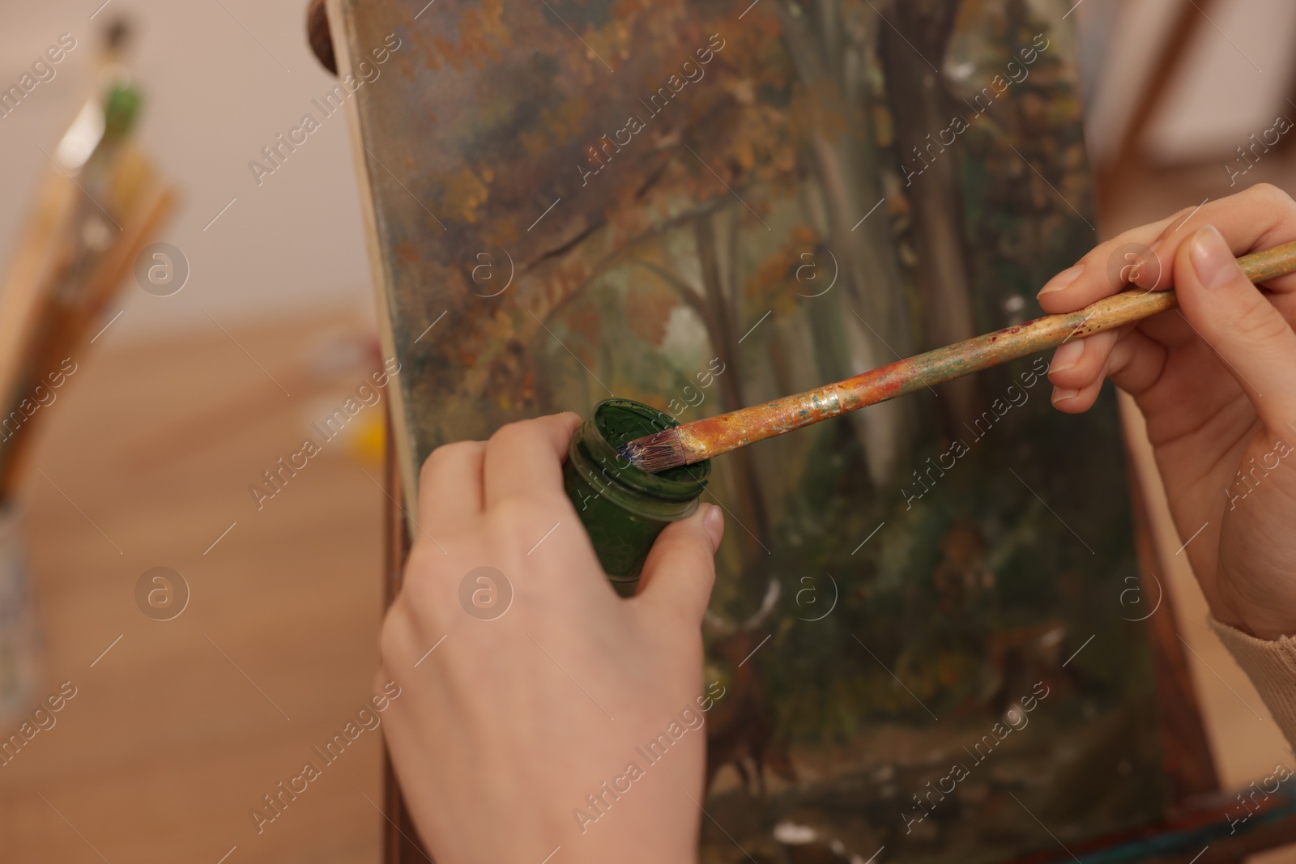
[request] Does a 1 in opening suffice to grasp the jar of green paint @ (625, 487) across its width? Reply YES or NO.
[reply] NO.
